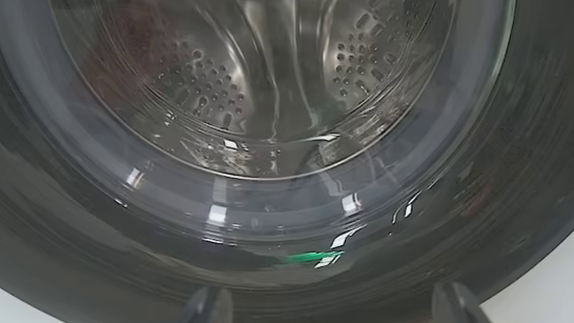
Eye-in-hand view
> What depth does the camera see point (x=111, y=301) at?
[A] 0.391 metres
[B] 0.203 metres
A
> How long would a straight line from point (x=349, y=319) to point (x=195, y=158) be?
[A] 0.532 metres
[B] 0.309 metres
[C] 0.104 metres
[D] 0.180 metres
D
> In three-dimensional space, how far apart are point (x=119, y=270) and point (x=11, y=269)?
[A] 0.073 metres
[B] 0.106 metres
A
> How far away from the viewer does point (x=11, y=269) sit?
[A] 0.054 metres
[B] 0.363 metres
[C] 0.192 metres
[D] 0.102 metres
B
